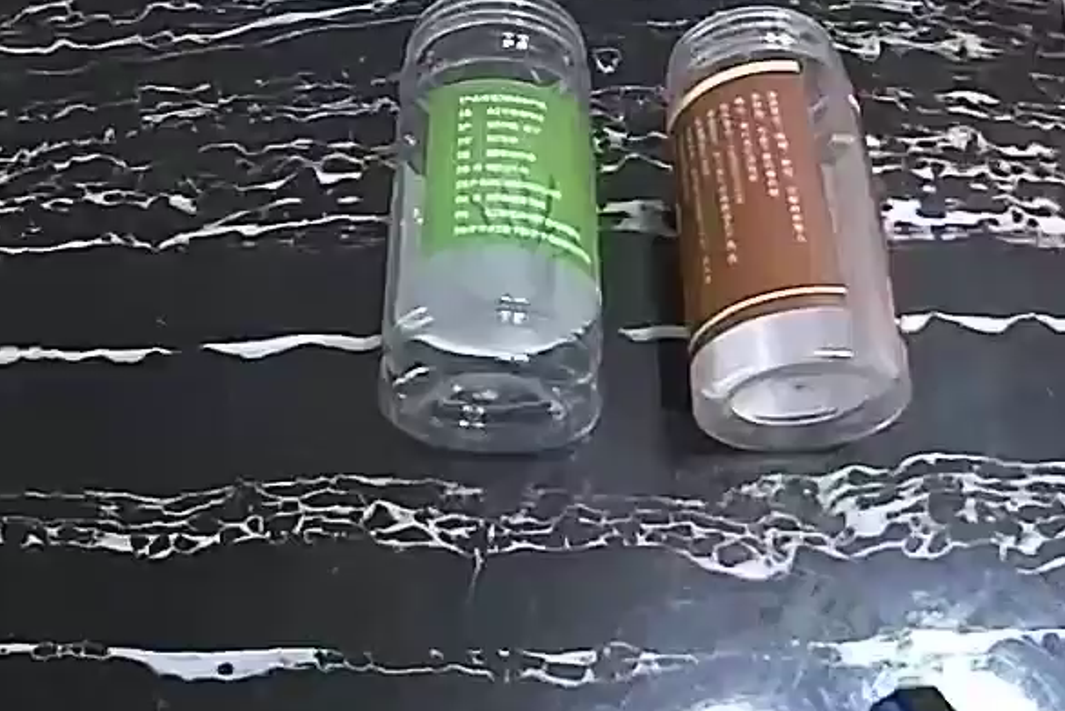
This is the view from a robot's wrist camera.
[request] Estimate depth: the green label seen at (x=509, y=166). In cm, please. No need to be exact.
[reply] 30 cm
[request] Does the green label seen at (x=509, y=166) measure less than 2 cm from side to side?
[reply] No
